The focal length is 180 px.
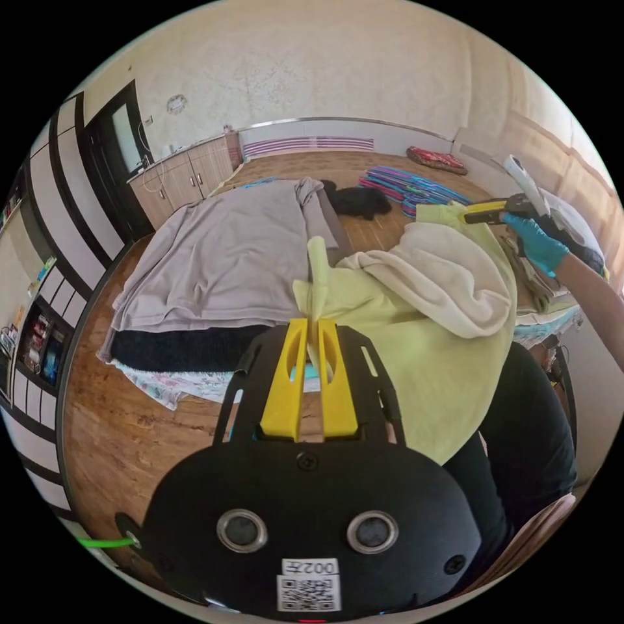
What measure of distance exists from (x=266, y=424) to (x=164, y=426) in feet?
3.819

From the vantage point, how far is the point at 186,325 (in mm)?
279

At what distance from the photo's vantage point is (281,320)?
0.875 ft

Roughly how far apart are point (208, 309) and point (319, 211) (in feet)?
1.171

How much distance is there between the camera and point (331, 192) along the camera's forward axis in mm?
498

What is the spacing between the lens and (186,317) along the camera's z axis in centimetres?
28.1

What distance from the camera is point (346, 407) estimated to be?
0.220 ft

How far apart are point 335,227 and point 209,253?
11.86 inches

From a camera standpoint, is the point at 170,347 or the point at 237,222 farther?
the point at 237,222

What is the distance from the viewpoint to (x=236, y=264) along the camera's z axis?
0.331m

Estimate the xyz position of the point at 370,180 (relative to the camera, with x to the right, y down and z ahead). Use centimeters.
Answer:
(23.8, -58.5, 63.8)

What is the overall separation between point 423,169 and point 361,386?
1876mm

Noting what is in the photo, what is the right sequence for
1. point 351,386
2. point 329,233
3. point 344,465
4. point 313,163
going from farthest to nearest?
point 313,163, point 329,233, point 351,386, point 344,465

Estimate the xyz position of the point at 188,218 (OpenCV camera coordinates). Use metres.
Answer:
(-0.413, -0.322, 0.465)

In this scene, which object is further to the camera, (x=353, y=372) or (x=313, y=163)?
(x=313, y=163)

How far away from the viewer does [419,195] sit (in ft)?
1.459

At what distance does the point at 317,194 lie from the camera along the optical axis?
47.4 centimetres

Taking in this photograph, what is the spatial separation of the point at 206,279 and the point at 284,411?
327mm

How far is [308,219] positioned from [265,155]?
1.745 metres

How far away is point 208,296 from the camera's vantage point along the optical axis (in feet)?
0.963

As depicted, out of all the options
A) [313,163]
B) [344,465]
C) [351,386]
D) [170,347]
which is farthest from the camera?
[313,163]

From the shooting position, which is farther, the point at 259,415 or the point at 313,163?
the point at 313,163

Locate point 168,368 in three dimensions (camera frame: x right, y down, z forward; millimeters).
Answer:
(-282, 98, 279)
